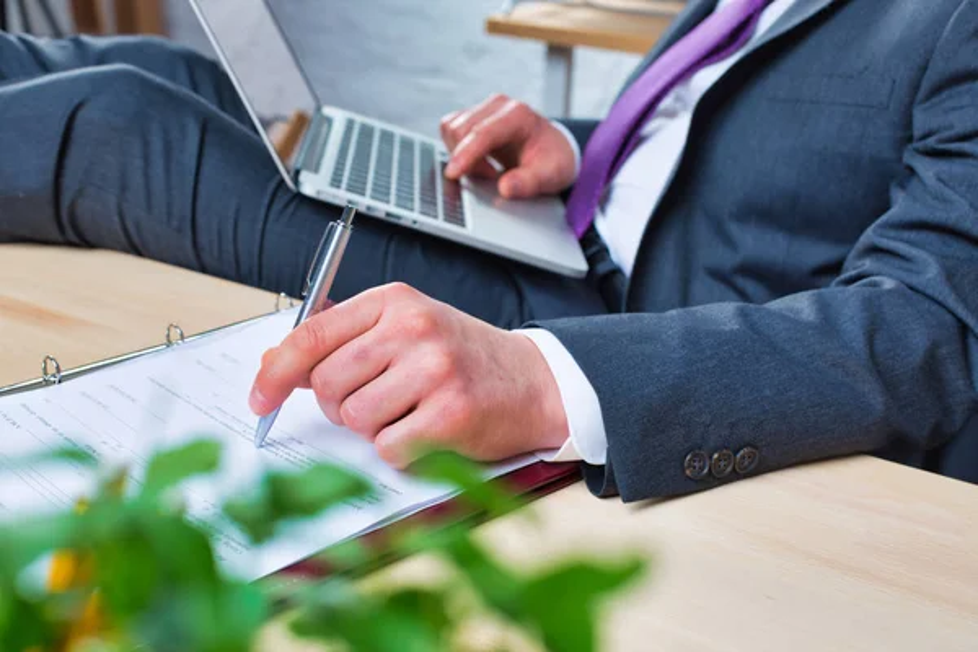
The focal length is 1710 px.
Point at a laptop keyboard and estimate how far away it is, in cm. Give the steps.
Location: (396, 173)
Endpoints: (339, 144), (463, 207)
Size in pixels = sqrt((463 - 339)^2 + (207 - 144)^2) = 139 px
True size ≈ 11.1 cm
Distance from the camera = focal length * true size / size in pixels = 1710 * 11.1 / 139 = 136.6 cm
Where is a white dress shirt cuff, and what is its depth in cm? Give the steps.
Location: (574, 403)
Endpoints: (541, 328), (592, 463)
Size in pixels = sqrt((592 - 541)^2 + (463 - 328)^2) = 144 px
True size ≈ 7.8 cm
Distance from the camera = focal length * true size / size in pixels = 1710 * 7.8 / 144 = 92.6 cm
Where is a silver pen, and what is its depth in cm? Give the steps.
Location: (317, 289)
Endpoints: (256, 447), (349, 206)
Size in pixels = sqrt((349 - 256)^2 + (447 - 206)^2) = 258 px
True size ≈ 14.0 cm
Distance from the camera = focal length * true size / size in pixels = 1710 * 14.0 / 258 = 92.8 cm
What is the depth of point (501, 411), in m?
0.90
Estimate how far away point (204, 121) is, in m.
1.30
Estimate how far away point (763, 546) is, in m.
0.84
